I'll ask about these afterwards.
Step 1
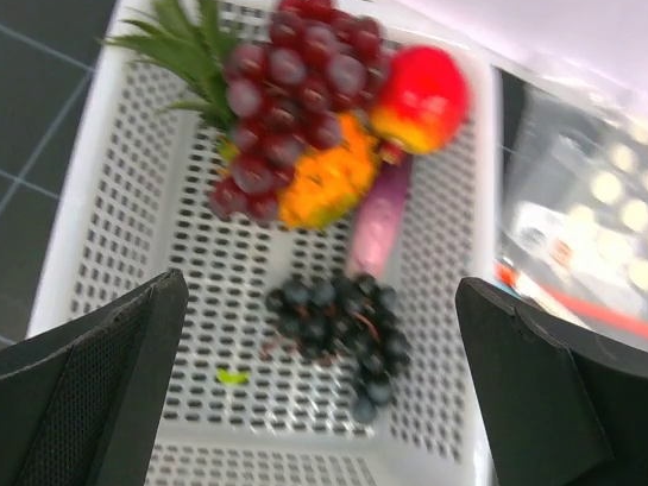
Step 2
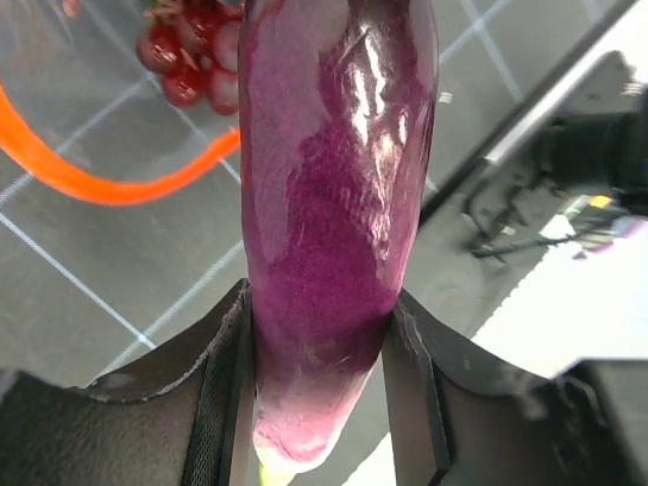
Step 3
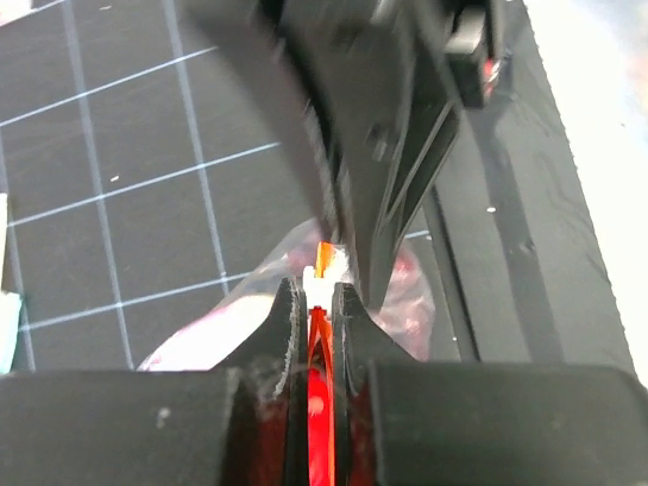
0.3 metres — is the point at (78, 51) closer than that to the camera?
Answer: no
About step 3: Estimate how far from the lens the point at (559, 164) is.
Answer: 0.346 metres
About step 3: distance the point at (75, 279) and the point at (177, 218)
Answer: 0.122 metres
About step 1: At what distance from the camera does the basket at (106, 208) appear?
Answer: 0.288 metres
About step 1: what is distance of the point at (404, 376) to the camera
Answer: 0.349 metres
